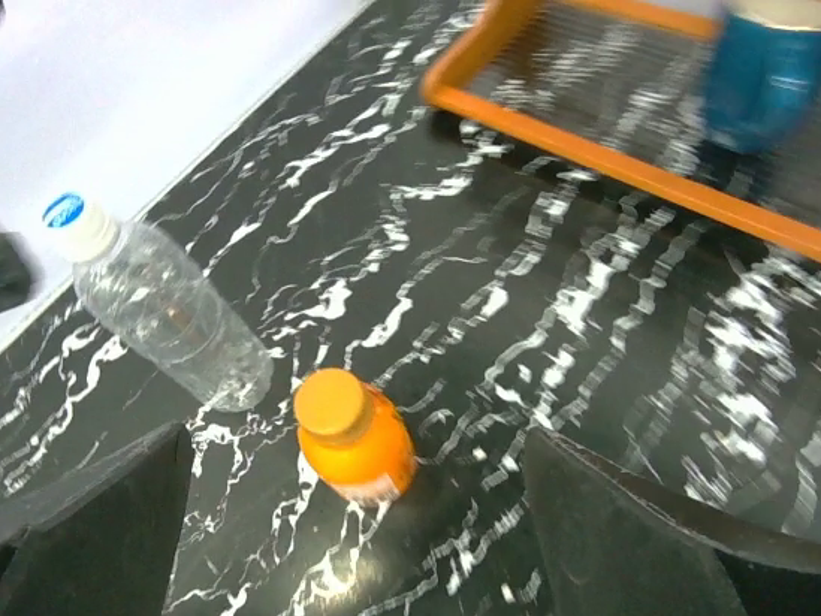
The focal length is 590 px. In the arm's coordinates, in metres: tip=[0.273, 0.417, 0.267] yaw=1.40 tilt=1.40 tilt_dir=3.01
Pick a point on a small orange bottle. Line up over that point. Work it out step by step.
Small orange bottle: at (355, 440)
Spot straight below the gripper: (453, 595)
Error right in the image ≈ -0.037 m
Error up in the image ≈ 0.067 m
Image right, in the arm's axes = (cos(yaw), sin(yaw)) = (cos(1.40), sin(1.40)) = (0.170, 0.985)
Image up, in the arm's axes = (-sin(yaw), cos(yaw)) = (-0.985, 0.170)
Move = error right * image right + error up * image up = -0.037 * (0.170, 0.985) + 0.067 * (-0.985, 0.170) = (-0.072, -0.025) m
New position = tip + move = (0.273, 0.417) + (-0.072, -0.025) = (0.201, 0.392) m
Distance to move = sqrt((-0.072)^2 + (-0.025)^2) = 0.076 m
Already lined up (within 0.02 m)? 0.076 >= 0.02, so no
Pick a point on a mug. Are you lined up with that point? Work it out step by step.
Mug: at (769, 60)
Spot straight below the gripper: (453, 595)
Error right in the image ≈ 0.230 m
Error up in the image ≈ 0.278 m
Image right, in the arm's axes = (cos(yaw), sin(yaw)) = (cos(1.40), sin(1.40)) = (0.170, 0.985)
Image up, in the arm's axes = (-sin(yaw), cos(yaw)) = (-0.985, 0.170)
Move = error right * image right + error up * image up = 0.230 * (0.170, 0.985) + 0.278 * (-0.985, 0.170) = (-0.235, 0.274) m
New position = tip + move = (0.273, 0.417) + (-0.235, 0.274) = (0.038, 0.691) m
Distance to move = sqrt((-0.235)^2 + 0.274^2) = 0.361 m
Lined up (within 0.02 m)? 0.361 >= 0.02, so no
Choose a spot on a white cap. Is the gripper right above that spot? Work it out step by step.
White cap: at (81, 231)
Spot straight below the gripper: (453, 595)
Error right in the image ≈ -0.148 m
Error up in the image ≈ 0.144 m
Image right, in the arm's axes = (cos(yaw), sin(yaw)) = (cos(1.40), sin(1.40)) = (0.170, 0.985)
Image up, in the arm's axes = (-sin(yaw), cos(yaw)) = (-0.985, 0.170)
Move = error right * image right + error up * image up = -0.148 * (0.170, 0.985) + 0.144 * (-0.985, 0.170) = (-0.167, -0.121) m
New position = tip + move = (0.273, 0.417) + (-0.167, -0.121) = (0.106, 0.296) m
Distance to move = sqrt((-0.167)^2 + (-0.121)^2) = 0.206 m
Lined up (within 0.02 m)? 0.206 >= 0.02, so no
